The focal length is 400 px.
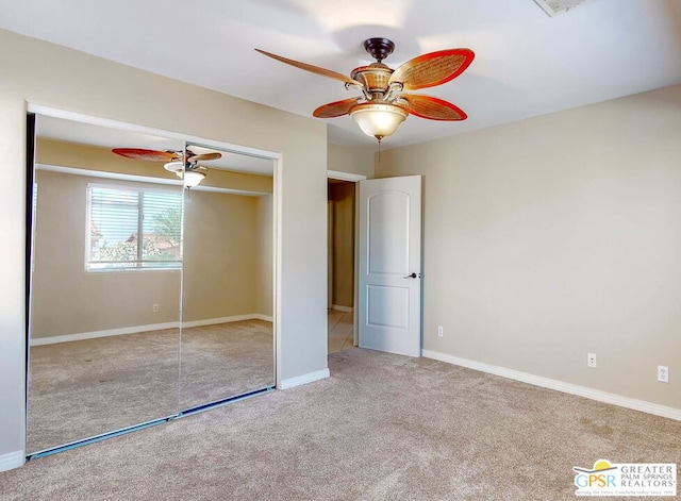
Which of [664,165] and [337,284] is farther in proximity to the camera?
[337,284]

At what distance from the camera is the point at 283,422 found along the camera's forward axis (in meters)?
2.90

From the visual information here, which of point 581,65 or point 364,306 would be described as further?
point 364,306

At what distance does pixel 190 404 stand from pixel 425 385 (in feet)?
6.66

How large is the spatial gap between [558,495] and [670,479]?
74 centimetres

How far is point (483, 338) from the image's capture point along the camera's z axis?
13.6 ft

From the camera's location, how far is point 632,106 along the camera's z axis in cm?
320

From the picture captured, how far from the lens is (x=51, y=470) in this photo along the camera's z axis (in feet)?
7.45

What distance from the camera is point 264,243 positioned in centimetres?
365

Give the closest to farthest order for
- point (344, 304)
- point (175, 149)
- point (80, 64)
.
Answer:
point (80, 64)
point (175, 149)
point (344, 304)

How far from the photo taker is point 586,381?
11.3 ft

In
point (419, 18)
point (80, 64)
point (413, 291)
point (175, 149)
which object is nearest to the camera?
point (419, 18)

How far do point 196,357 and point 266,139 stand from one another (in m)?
1.95

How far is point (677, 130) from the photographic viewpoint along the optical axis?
300 cm

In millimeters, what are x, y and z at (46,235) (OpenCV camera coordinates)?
(-1880, -95, 2551)

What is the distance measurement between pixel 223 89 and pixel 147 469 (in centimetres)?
266

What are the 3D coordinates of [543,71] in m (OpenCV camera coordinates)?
(1.40, -1.24, 2.77)

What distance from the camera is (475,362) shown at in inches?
166

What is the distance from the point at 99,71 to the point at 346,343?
4.01 m

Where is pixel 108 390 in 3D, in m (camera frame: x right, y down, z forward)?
(-1.74, 1.05, 2.98)

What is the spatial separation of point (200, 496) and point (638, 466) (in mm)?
2506

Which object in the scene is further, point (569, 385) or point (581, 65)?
point (569, 385)

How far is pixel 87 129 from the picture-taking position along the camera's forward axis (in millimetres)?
2674
